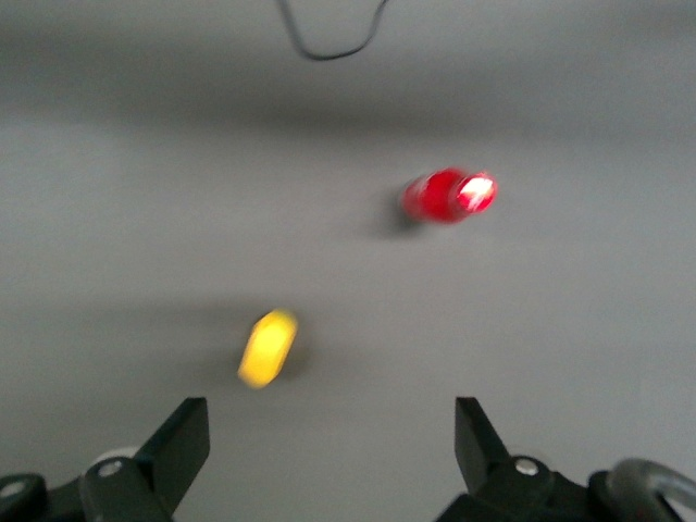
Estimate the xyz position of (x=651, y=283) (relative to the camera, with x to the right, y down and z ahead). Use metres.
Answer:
(0.377, 0.027, 0.523)

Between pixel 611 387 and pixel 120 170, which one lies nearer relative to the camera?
pixel 120 170

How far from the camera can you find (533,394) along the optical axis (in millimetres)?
527

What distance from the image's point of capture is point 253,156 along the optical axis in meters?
0.47

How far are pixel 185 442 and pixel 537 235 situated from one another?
0.48 metres

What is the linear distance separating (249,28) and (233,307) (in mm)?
310

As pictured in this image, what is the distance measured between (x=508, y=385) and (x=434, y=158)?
0.968 ft

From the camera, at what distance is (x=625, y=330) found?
0.53 metres

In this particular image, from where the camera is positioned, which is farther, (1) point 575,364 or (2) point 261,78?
(1) point 575,364

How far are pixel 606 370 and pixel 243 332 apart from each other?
1.501 ft

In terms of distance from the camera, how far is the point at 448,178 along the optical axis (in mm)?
355

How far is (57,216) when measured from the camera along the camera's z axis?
45.9 cm

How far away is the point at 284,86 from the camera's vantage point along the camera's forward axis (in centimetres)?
46.3

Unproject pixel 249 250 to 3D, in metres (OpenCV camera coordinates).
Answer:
(-0.118, -0.013, 0.480)

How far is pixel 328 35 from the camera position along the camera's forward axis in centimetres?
46.1

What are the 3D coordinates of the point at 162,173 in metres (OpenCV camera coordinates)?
(-0.211, -0.098, 0.463)

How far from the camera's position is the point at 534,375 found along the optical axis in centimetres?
52.4

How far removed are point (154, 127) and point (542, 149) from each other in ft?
1.45

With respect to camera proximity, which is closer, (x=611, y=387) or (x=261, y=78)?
(x=261, y=78)

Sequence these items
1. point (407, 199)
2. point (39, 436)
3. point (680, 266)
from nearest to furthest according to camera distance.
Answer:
point (407, 199) → point (39, 436) → point (680, 266)

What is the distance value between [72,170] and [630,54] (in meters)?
0.65

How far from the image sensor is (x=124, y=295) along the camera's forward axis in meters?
0.47

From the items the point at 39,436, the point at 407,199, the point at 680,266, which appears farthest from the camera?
the point at 680,266
